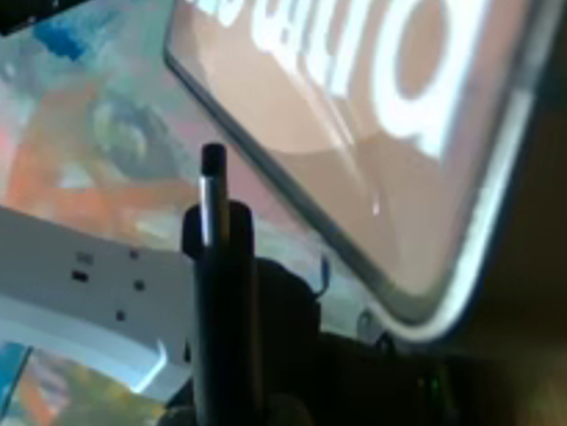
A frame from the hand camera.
the point at [269, 294] distance from the point at [441, 358] (cm)	12.1
nearest pick (the point at [109, 34], the point at [441, 358])	point at [441, 358]
depth at the point at [64, 286] (cm)	43.2
sensor-to-point at [78, 289] distance (cm)	43.6
